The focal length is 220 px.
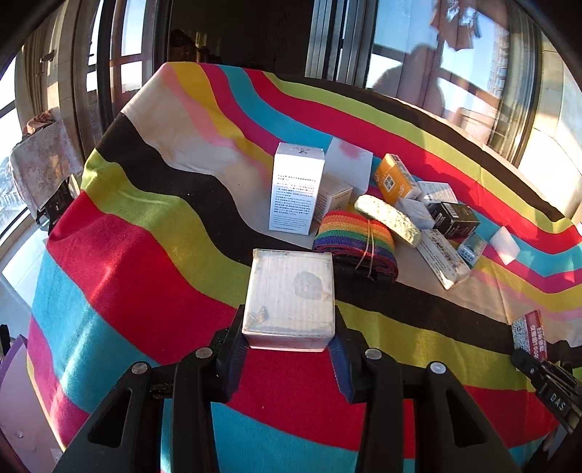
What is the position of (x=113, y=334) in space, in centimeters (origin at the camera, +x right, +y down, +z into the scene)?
(-10.7, 5.1, 10.1)

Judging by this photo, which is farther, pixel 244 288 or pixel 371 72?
pixel 371 72

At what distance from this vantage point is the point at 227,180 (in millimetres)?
201

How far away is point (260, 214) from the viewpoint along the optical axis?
227 mm

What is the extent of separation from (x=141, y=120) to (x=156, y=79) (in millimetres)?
53

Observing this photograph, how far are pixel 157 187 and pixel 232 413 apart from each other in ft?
0.624

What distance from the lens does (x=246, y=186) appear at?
216 mm

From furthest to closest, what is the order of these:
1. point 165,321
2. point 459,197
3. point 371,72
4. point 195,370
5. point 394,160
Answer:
point 371,72
point 459,197
point 394,160
point 165,321
point 195,370

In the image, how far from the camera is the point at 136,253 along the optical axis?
12.4cm

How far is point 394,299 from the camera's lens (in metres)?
0.178

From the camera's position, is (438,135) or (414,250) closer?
(414,250)

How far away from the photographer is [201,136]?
22.3 centimetres

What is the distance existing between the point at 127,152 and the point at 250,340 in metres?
0.207

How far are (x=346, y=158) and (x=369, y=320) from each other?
0.704ft

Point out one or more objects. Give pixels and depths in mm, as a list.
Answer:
- speckled sponge (387,218): 181 mm
- tall white box (297,191): 191 mm
- silver-white square box (291,291): 102 mm
- orange box (395,178): 264 mm
- rainbow fabric roll (355,244): 175 mm

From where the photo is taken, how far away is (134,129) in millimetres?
160

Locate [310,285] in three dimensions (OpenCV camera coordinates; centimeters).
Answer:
(1.1, 1.5, 10.4)

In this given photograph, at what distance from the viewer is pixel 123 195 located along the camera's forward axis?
162 millimetres
